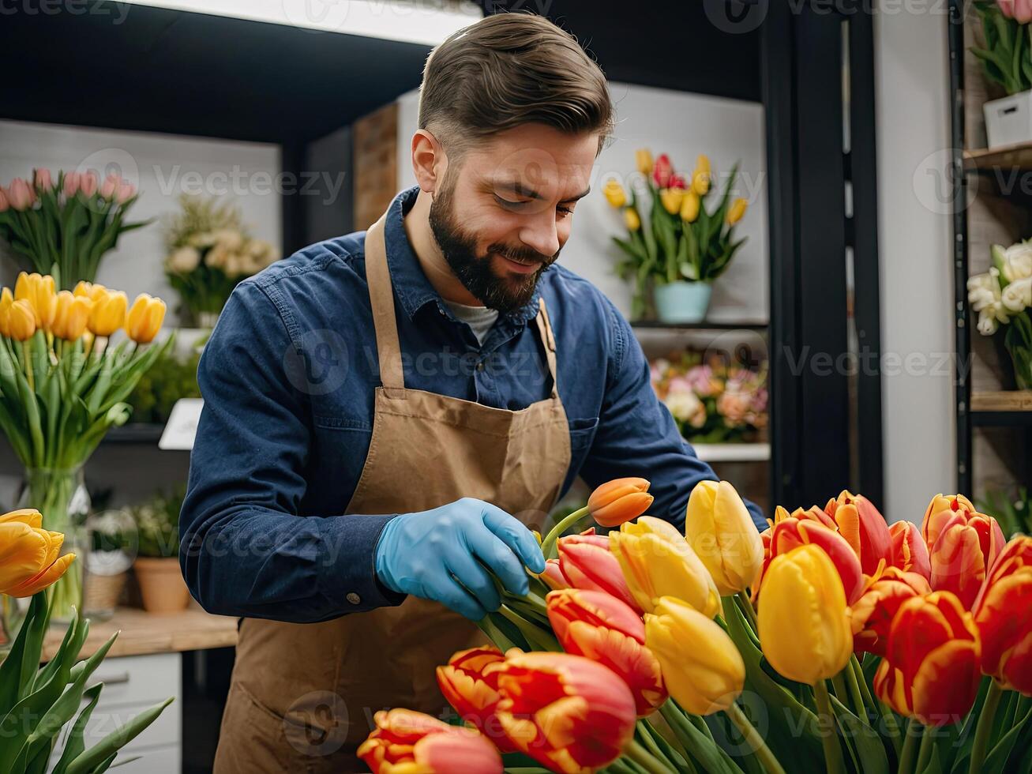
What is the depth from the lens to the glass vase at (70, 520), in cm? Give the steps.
Edge pixels: (51, 470), (64, 623)
Physical size across the view ≈ 29.4 cm
Apparent size = √((64 - 51)² + (623 - 470)²) = 154 px
Focal length ≈ 990 px
Distance = focal length × physical size / apparent size = 990 × 29.4 / 154 = 189.0 cm
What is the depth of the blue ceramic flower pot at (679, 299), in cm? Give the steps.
Edge pixels: (654, 300), (710, 300)
Physical size across the view ≈ 15.1 cm
Apparent size = 710 - 654 = 56 px
Distance = focal length × physical size / apparent size = 990 × 15.1 / 56 = 266.9 cm
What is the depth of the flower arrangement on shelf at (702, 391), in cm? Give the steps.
Edge pixels: (652, 384), (768, 384)
Physical size across the view ≈ 31.2 cm
Apparent size = 768 - 652 = 116 px
Distance = focal length × physical size / apparent size = 990 × 31.2 / 116 = 266.3 cm
